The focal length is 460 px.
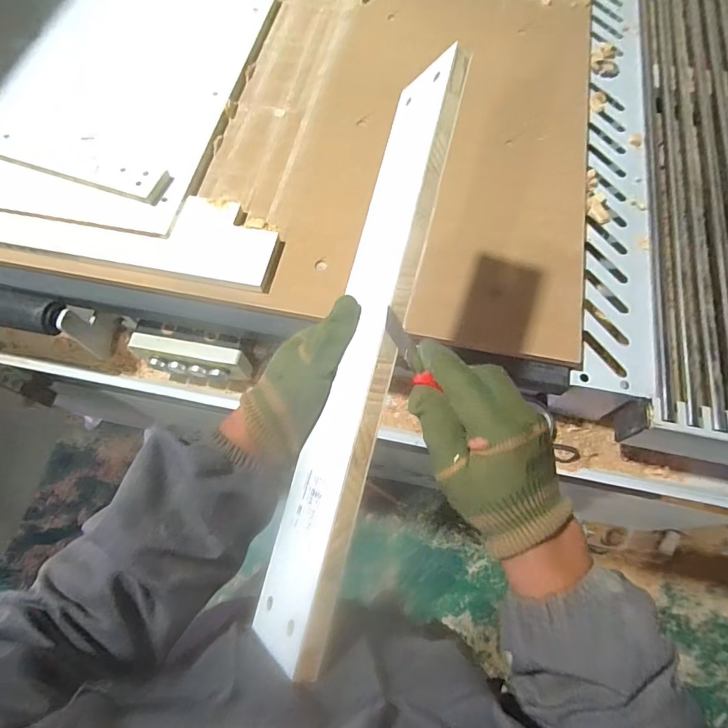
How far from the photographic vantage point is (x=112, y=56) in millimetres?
763

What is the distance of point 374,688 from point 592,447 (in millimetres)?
540

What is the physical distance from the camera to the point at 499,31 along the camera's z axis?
2.787ft

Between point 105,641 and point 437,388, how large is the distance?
28.4 centimetres

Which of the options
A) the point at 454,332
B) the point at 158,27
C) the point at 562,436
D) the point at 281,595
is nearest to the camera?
the point at 281,595

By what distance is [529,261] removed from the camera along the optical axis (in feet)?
2.100

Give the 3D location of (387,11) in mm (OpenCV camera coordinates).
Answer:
(45, -672, 868)

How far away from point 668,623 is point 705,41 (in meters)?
1.452

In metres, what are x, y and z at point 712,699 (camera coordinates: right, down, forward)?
(0.948, 0.911, 1.236)

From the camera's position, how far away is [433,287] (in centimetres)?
61.5

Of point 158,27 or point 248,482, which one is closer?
point 248,482

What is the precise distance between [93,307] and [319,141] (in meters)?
0.443

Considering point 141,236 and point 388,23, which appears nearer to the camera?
point 141,236

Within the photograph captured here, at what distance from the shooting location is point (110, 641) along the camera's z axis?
30.9cm

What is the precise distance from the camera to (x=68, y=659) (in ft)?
0.934

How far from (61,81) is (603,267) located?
0.904 m

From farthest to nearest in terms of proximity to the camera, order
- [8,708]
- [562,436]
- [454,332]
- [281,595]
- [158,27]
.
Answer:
[158,27], [562,436], [454,332], [281,595], [8,708]

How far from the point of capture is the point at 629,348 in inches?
24.21

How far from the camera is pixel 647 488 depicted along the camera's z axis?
67.3 cm

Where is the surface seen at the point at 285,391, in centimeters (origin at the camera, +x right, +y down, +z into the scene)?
(-6.1, 2.1, 35.5)

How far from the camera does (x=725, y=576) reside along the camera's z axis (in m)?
1.560

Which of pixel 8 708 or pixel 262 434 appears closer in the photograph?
pixel 8 708

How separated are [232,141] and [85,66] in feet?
0.907
